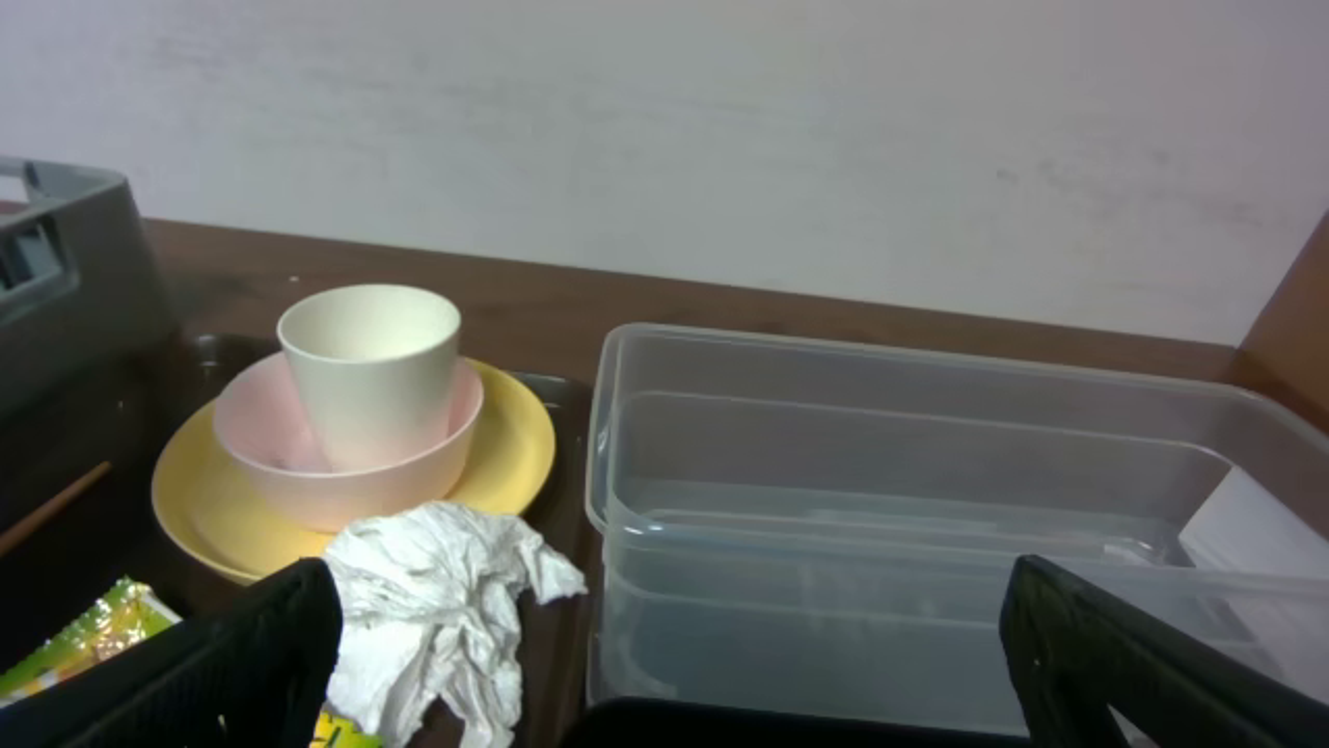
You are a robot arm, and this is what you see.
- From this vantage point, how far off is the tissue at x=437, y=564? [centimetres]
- About 25.5cm.
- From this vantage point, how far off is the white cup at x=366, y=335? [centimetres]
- About 32.2cm.
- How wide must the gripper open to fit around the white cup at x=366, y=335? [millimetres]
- About 68mm.
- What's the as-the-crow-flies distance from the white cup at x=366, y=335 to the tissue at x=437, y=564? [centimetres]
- About 12.5cm.
